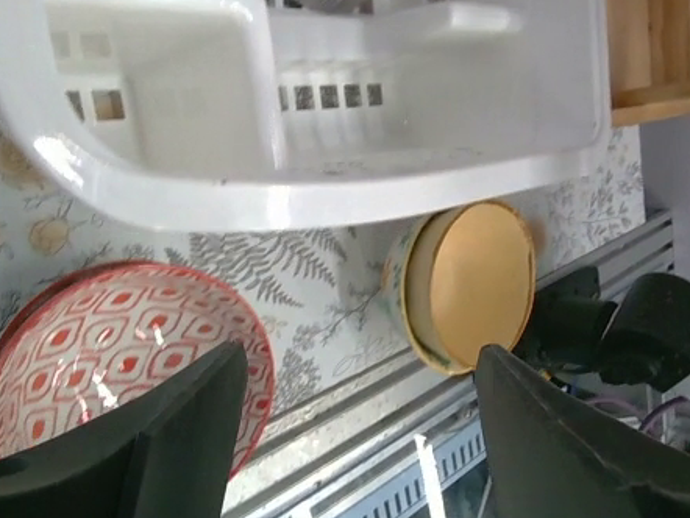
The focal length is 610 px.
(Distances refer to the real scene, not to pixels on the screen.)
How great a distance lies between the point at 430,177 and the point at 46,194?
0.185 m

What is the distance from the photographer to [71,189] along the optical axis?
16.5cm

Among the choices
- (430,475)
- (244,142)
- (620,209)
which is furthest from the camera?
(620,209)

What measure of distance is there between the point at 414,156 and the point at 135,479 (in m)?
0.309

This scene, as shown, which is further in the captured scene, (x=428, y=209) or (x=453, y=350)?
(x=453, y=350)

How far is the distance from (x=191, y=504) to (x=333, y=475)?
32.8 cm

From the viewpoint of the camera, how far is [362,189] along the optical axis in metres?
0.229

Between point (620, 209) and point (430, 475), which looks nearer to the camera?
point (430, 475)

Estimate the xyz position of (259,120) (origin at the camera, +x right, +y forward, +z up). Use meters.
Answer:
(-0.034, 0.250, 0.056)

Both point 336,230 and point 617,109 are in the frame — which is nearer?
point 336,230

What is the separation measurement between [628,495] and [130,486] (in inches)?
2.46

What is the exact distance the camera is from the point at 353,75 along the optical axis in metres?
0.405

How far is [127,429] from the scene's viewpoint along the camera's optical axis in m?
0.091

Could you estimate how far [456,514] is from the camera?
1.655 ft

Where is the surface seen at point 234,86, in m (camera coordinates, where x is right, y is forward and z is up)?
(-0.044, 0.249, 0.069)

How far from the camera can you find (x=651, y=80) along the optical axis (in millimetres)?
690

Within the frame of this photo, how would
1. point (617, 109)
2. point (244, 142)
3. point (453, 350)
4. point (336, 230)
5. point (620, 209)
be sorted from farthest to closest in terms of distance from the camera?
1. point (620, 209)
2. point (617, 109)
3. point (336, 230)
4. point (453, 350)
5. point (244, 142)

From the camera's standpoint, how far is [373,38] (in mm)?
360

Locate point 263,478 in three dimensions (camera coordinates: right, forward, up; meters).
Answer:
(-0.052, 0.381, -0.139)

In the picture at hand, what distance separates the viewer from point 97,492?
0.235ft

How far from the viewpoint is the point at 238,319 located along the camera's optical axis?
0.926 feet

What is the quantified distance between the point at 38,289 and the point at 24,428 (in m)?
0.070

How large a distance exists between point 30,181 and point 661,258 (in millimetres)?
725
